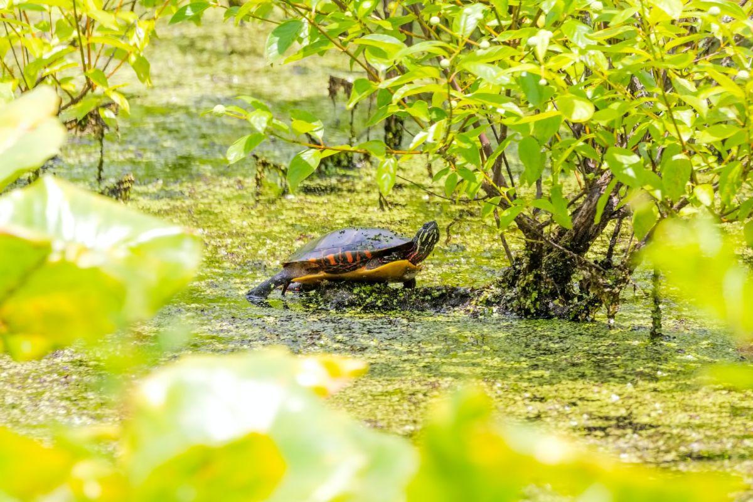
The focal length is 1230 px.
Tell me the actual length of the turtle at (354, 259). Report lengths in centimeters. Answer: 21
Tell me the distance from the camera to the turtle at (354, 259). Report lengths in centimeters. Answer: 132
